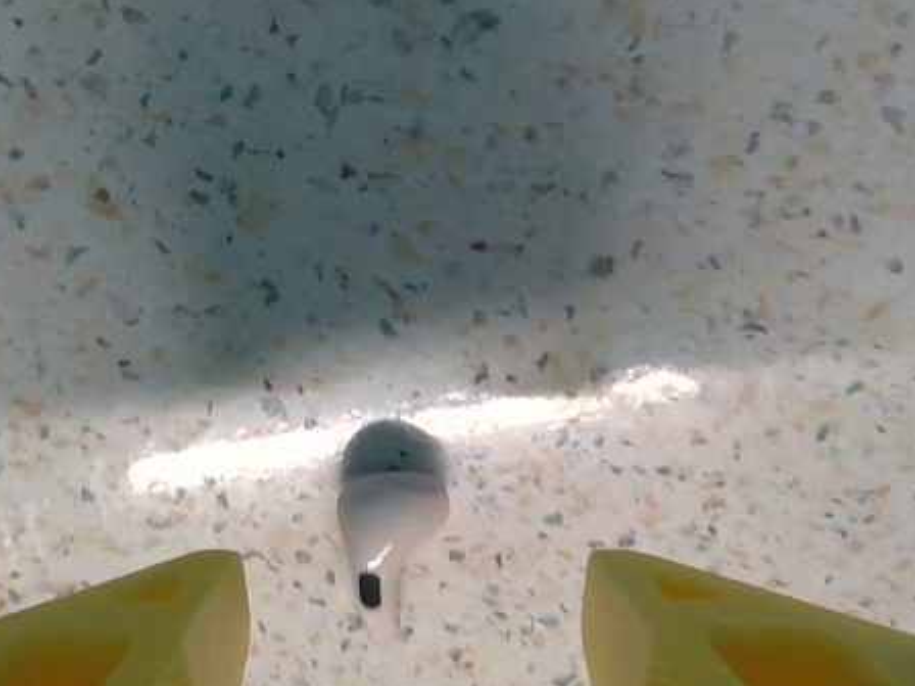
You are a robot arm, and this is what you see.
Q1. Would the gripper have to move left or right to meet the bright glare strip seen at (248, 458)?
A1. Left.

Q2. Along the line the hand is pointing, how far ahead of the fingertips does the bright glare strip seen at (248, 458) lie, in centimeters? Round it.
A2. 3 cm.

